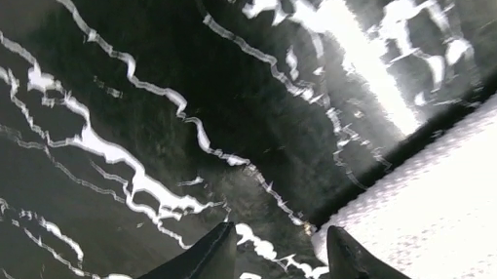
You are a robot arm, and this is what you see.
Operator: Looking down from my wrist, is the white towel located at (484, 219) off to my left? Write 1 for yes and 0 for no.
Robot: 0
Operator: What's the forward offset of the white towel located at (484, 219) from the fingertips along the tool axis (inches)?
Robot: The along-axis distance from the fingertips to the white towel located at (484, 219) works out to 1.3 in.
